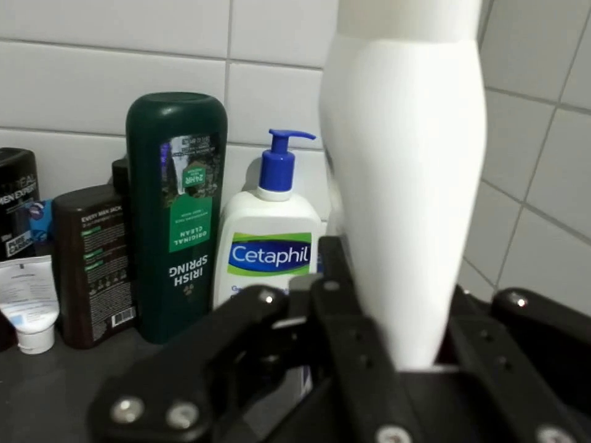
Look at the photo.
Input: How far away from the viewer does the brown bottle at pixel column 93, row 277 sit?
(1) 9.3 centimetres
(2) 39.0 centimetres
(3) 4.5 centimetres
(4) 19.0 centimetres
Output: 2
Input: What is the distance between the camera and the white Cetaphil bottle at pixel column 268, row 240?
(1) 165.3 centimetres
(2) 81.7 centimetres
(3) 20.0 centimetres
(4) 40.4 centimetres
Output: 4
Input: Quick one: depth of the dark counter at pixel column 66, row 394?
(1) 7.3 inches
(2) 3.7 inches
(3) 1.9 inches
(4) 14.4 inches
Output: 4
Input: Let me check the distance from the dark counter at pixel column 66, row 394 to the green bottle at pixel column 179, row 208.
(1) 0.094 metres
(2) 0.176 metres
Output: 2
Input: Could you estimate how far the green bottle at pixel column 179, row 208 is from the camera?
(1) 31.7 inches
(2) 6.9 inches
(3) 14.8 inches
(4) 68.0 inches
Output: 3
